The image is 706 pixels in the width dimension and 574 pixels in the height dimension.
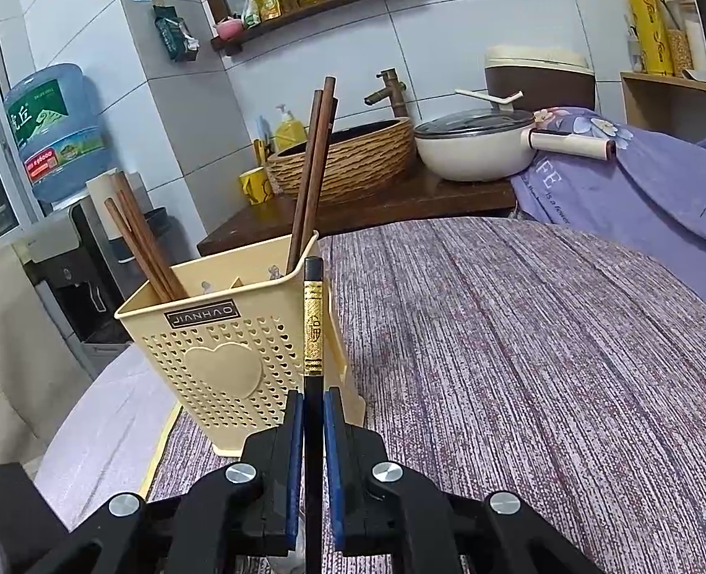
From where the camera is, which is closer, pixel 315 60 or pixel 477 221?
pixel 477 221

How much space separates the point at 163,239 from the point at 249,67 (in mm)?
653

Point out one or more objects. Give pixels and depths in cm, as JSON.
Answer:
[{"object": "slim black chopstick", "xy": [314, 331], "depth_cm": 13.0}]

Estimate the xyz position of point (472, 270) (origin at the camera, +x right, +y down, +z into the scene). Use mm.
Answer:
(149, -21, 458)

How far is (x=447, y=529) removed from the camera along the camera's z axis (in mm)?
61

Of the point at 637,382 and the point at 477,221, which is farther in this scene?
the point at 477,221

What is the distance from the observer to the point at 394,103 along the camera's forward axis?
1.011 meters

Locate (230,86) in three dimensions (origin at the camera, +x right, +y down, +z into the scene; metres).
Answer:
(-0.409, -0.707, 1.147)

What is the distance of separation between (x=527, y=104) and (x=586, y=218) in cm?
34.7

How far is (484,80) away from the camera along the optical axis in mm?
981

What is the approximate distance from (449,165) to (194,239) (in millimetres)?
727

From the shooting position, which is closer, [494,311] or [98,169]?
[494,311]

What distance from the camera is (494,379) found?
29.4 centimetres

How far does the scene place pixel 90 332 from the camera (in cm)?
98.0

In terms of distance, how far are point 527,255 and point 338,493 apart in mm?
450

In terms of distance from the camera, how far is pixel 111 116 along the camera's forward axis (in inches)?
34.24

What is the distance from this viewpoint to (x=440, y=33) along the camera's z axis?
93.3 centimetres

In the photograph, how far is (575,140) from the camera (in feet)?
1.901
